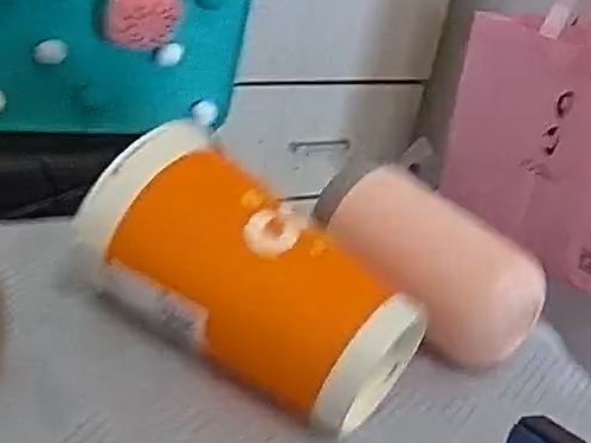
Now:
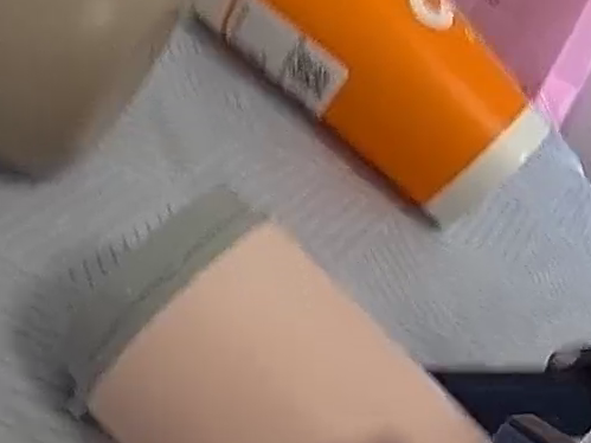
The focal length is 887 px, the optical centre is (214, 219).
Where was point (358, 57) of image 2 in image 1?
[215, 297]
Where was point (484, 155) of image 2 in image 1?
[345, 360]
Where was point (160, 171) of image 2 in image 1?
[36, 430]
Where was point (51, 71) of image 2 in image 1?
out of view
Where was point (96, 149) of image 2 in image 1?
out of view
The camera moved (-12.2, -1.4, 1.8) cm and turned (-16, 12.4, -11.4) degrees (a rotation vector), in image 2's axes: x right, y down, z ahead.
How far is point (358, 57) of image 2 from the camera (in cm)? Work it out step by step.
In image 1: (215, 297)
Lens distortion: small
Without the rotation = (215, 297) rotated by (16, -12.4, 11.4) degrees = (28, 25)
Parallax in x = 28 - 358 = -330 px
Pixels from centre = 28 - 214 = -186 px
Depth = (focal length · move right - pixels from centre · move ahead) / parallax = (887 · (-12.2) - (-186) · 1.8) / (-330) = (-10821.4 - (-334.8)) / (-330) = -10486.6 / (-330) = 31.8 cm
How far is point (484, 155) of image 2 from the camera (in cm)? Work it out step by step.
In image 1: (345, 360)
Lens distortion: too large to triangulate
Estimated depth ≈ 30.8 cm
